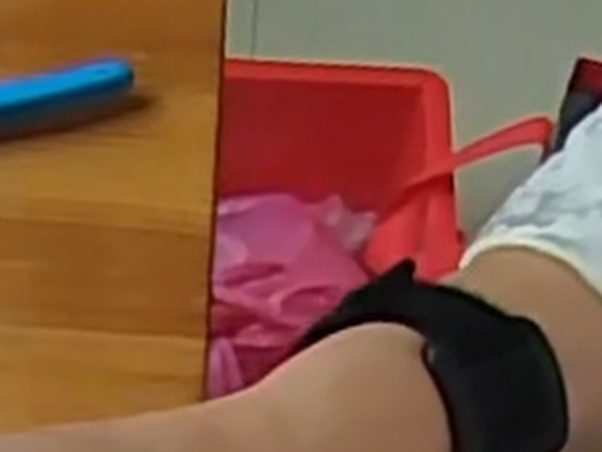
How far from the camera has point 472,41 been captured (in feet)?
5.42

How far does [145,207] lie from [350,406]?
151 millimetres

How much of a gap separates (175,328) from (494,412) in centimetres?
12.0

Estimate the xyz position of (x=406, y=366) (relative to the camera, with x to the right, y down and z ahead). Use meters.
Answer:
(0.022, 0.030, 0.350)

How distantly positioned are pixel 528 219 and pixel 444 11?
124.8cm

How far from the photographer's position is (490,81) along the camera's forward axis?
1674 millimetres

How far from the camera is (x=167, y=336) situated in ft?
1.47

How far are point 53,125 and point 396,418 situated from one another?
0.600ft

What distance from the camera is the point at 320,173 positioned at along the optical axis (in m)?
1.21

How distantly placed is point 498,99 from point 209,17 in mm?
1196

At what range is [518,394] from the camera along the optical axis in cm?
36.3

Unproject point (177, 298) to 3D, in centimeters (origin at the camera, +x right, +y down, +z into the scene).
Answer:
(-3.5, 2.0, 45.4)

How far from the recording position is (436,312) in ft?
1.20

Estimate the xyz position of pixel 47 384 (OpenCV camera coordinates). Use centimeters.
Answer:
(-6.9, 4.4, 43.4)

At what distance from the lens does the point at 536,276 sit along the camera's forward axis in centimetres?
39.3

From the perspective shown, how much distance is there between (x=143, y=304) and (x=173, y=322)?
10 millimetres

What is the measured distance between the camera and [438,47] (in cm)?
165.1

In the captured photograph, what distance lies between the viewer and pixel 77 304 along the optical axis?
449mm
